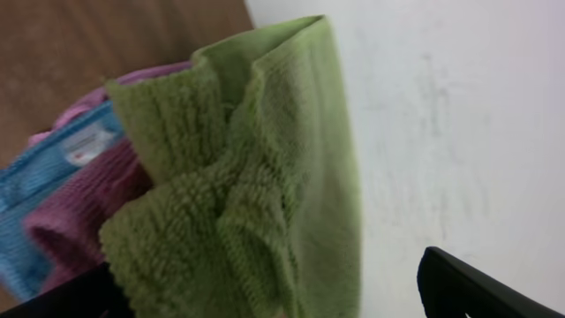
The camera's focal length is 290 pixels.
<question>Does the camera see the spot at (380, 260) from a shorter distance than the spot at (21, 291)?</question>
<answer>nope</answer>
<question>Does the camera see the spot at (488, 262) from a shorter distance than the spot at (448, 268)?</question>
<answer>nope</answer>
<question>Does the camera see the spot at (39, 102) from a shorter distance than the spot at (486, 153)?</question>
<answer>yep</answer>
